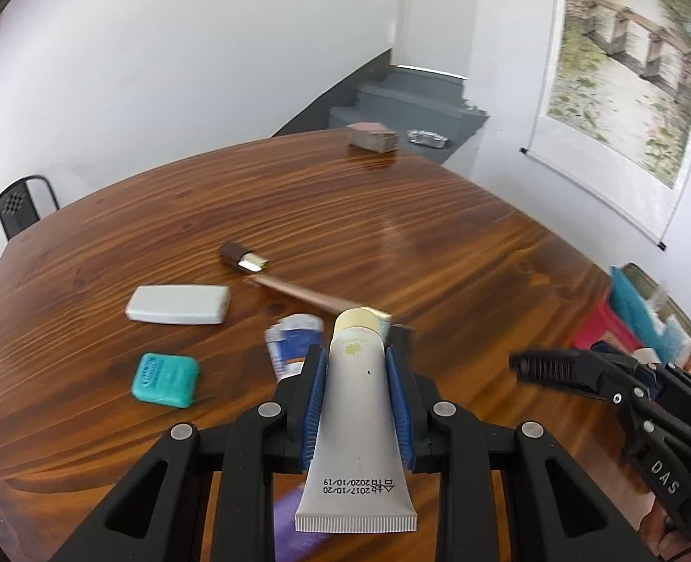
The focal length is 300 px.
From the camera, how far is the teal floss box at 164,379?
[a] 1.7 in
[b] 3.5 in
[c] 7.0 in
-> [c] 7.0 in
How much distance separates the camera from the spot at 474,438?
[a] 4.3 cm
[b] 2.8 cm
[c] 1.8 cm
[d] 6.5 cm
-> [d] 6.5 cm
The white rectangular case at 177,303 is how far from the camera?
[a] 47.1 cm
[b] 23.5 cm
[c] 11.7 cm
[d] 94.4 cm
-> [b] 23.5 cm
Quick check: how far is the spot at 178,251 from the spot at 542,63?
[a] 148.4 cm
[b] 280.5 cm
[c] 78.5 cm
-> [a] 148.4 cm
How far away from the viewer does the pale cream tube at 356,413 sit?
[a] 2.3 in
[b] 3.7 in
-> [b] 3.7 in
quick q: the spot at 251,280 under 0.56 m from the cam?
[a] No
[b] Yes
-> [b] Yes
